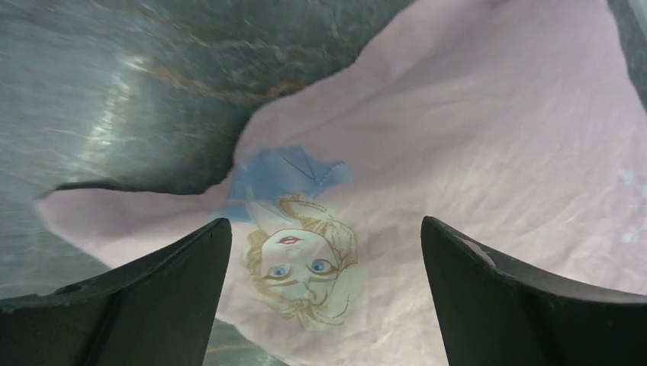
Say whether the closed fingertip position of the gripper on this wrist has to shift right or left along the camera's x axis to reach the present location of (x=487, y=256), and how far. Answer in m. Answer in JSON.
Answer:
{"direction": "right", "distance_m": 0.049}

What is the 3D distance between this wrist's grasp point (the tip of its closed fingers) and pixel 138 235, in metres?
0.172

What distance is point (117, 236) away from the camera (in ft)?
0.796

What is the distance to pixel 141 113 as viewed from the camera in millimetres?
229

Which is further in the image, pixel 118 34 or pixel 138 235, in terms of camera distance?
pixel 138 235

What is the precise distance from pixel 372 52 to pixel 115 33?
182 mm

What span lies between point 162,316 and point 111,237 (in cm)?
19.4

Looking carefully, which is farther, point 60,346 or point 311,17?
point 311,17

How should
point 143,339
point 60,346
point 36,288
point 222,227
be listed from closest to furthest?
1. point 60,346
2. point 143,339
3. point 222,227
4. point 36,288

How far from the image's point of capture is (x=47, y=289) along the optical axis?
0.247m

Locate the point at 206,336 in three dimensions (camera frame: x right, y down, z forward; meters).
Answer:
(-0.043, 0.053, 0.114)

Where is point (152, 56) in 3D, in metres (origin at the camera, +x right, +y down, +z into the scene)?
(-0.118, -0.086, 0.219)

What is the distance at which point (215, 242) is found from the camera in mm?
128

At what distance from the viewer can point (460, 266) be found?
10.3 cm

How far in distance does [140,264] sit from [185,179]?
0.177 m

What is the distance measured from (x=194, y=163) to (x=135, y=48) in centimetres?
8.7

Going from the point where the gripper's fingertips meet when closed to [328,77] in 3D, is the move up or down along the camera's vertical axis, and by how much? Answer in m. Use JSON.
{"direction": "up", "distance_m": 0.106}

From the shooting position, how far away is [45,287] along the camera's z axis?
24.5 cm

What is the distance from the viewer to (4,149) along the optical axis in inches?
8.15

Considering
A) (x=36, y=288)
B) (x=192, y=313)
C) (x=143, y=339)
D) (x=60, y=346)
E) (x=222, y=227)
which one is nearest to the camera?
(x=60, y=346)

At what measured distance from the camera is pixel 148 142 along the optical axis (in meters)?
0.237

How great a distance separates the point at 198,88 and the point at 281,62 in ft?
0.212

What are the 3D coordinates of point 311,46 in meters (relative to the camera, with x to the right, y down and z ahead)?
(-0.013, -0.108, 0.257)

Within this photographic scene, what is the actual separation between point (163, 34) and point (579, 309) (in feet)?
0.829

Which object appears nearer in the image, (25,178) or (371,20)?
(25,178)

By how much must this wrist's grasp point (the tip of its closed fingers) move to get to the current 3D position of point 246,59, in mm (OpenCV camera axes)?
(-58, -111, 93)

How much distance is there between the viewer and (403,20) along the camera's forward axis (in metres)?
0.270
